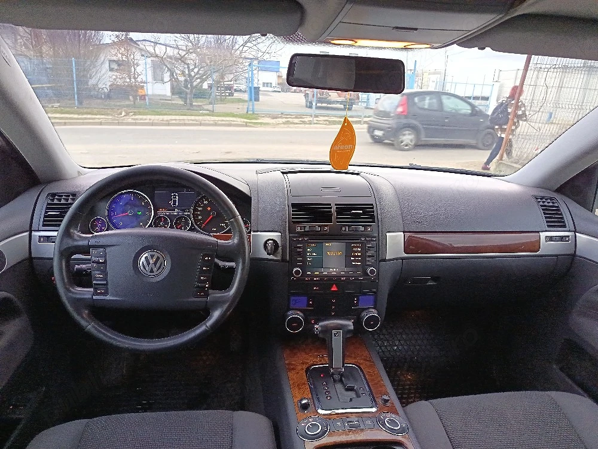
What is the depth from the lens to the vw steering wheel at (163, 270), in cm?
88.0
